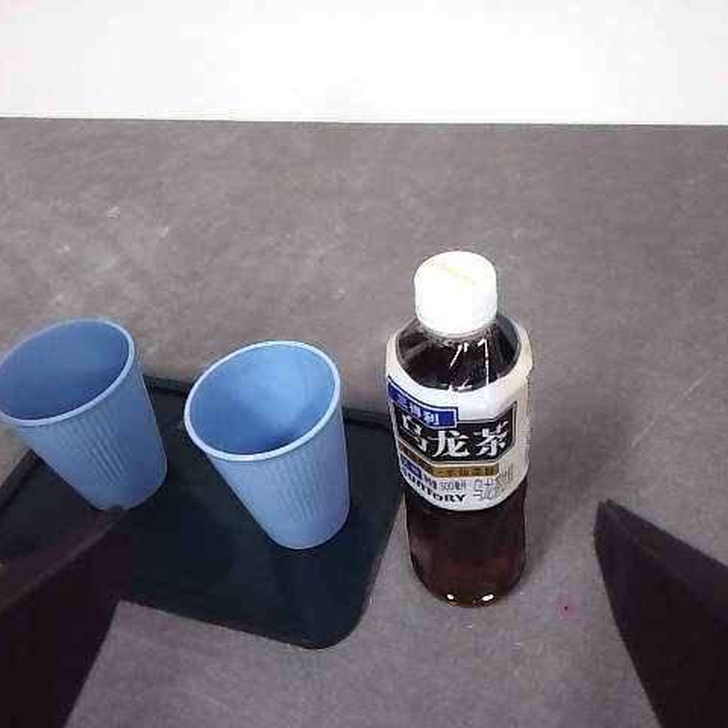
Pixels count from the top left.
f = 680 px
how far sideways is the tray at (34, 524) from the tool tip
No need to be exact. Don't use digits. two hundred fifteen millimetres left
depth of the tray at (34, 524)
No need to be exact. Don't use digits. four hundred forty-nine millimetres
